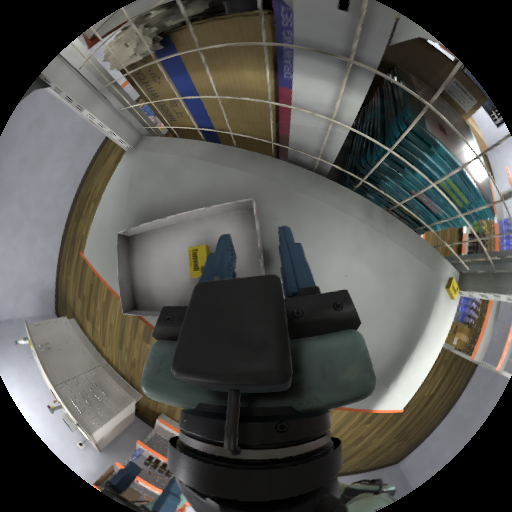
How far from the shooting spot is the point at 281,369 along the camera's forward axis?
0.104ft

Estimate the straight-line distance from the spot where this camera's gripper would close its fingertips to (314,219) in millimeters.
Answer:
77

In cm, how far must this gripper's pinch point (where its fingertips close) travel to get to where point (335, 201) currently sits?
11.1

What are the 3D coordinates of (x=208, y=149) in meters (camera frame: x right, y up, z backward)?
(-0.069, 0.154, -0.206)

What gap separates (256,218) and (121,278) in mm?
203

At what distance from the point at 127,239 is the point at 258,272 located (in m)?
0.203

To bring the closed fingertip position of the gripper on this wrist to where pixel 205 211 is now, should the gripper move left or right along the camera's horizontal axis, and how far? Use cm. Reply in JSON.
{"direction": "left", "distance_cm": 5.6}

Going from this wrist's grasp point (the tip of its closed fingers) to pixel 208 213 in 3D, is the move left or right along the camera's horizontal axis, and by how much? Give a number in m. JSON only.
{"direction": "left", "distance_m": 0.055}

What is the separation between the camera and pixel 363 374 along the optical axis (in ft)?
0.128

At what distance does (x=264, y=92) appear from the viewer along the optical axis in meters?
0.142

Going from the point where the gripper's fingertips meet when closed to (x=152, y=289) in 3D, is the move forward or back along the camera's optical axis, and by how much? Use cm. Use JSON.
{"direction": "forward", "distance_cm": 4.1}

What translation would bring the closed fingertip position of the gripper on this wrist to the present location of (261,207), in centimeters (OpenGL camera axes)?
(0.6, 4.3, -3.3)

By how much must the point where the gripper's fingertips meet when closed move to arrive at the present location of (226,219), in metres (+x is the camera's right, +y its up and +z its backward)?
(-0.035, 0.030, -0.035)

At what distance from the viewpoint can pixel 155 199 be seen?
8.27 inches

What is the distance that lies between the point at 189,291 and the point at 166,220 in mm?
91

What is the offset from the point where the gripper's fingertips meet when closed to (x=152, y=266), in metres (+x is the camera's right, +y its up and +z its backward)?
(-0.140, -0.027, -0.043)

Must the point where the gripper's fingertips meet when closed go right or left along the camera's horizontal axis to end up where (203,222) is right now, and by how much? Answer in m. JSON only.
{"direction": "left", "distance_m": 0.064}

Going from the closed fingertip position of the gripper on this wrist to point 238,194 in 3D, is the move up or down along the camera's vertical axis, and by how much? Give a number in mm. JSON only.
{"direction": "up", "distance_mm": 62}

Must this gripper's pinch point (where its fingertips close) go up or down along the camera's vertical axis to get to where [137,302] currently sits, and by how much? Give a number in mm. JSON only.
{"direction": "down", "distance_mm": 80}

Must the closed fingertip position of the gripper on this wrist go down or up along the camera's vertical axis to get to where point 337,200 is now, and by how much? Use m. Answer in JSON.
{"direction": "up", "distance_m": 0.054}
